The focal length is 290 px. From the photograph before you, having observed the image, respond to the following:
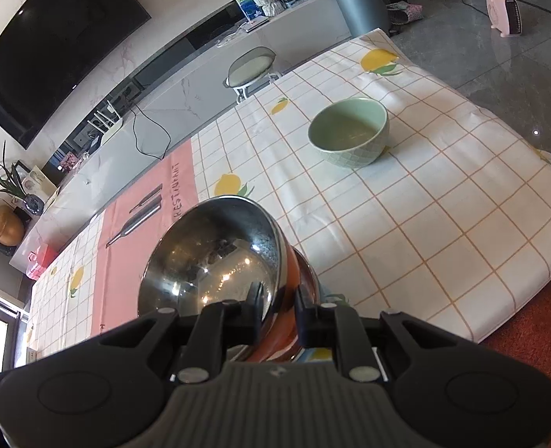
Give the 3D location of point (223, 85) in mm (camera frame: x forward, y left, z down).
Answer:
(1413, 280, -730)

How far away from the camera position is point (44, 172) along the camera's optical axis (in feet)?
5.23

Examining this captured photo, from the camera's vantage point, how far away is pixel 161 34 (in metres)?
1.31

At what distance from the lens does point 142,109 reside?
137.0 centimetres

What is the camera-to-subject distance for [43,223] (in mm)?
1604

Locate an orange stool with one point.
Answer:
(546, 333)

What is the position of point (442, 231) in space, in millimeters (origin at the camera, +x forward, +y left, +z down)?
(241, -156, 7)

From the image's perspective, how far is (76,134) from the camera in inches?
60.15

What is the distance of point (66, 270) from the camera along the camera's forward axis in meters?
0.60

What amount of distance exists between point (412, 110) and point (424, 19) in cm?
144.0

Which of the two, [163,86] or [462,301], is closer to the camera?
[462,301]

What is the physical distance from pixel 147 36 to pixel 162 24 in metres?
0.11

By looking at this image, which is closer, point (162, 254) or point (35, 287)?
point (162, 254)

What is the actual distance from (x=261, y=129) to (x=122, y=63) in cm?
145.3

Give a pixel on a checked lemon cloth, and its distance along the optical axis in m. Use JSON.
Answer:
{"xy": [440, 208], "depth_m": 0.253}

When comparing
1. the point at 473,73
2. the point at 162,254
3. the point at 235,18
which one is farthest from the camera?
the point at 235,18

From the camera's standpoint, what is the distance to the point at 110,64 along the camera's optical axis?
4.319ft

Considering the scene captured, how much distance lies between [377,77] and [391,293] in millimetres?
342

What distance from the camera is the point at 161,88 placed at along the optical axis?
1.42 m
